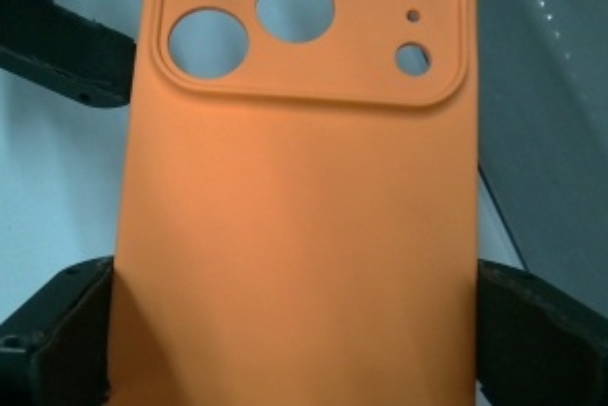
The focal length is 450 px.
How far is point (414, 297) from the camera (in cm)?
8.0
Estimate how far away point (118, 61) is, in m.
0.122
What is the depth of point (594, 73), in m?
0.151
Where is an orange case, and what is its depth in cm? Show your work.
Position in the image: (292, 332)
Endpoints: (118, 247), (474, 249)
Apparent size = √((474 − 118)² + (249 − 247)²) = 356 px
True size ≈ 6.5 cm
Depth = focal length × true size ÷ apparent size = 450 × 6.5 ÷ 356 = 8.2 cm
